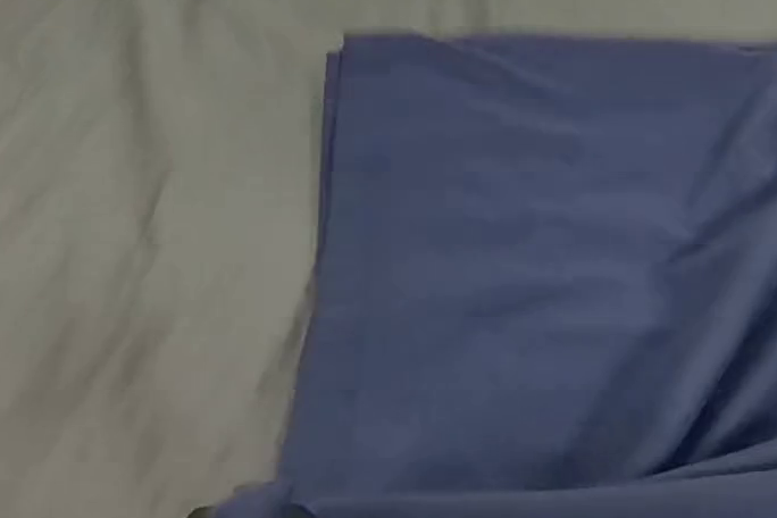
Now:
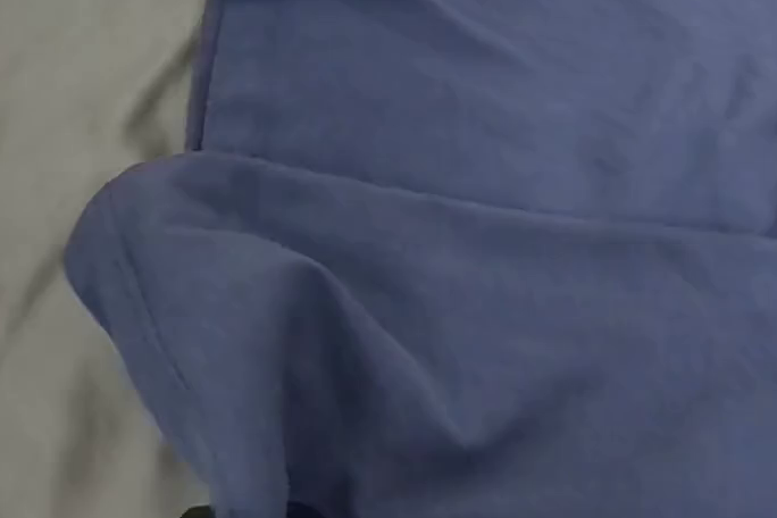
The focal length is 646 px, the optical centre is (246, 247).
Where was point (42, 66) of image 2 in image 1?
out of view
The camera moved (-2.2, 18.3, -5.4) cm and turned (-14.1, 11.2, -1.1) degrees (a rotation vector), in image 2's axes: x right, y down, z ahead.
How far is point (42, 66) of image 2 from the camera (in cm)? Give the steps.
Match in image 1: out of view, so can't triangulate
Depth by eye ≈ 20.7 cm
